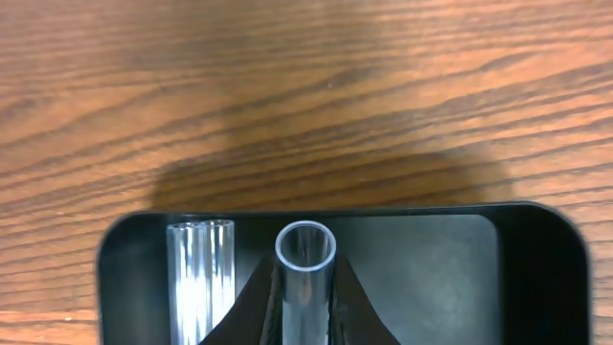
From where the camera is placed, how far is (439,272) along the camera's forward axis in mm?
154

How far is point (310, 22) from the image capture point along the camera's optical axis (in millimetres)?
165

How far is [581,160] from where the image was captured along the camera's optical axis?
150 millimetres

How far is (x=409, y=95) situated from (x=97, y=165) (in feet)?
0.580

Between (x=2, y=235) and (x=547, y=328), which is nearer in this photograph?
(x=547, y=328)

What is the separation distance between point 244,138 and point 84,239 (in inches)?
4.36

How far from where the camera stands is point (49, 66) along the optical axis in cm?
18.1

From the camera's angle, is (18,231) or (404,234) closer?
(404,234)

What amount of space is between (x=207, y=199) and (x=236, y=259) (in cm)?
3.6

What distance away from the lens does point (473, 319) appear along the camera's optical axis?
0.501 ft

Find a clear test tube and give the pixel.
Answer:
(306, 264)

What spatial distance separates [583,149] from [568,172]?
0.013m

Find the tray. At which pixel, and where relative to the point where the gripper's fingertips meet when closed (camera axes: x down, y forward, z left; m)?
(536,278), offset (0.014, 0.032, -0.096)

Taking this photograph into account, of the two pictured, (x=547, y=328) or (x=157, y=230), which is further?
(x=157, y=230)

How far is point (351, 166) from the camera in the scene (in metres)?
0.161

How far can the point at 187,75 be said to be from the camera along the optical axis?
0.172 metres

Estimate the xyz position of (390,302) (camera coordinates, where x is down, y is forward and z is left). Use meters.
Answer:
(0.064, 0.157, -0.042)

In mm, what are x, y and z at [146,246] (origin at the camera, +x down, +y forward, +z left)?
(34, 150, 78)

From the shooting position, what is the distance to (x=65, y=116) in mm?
180
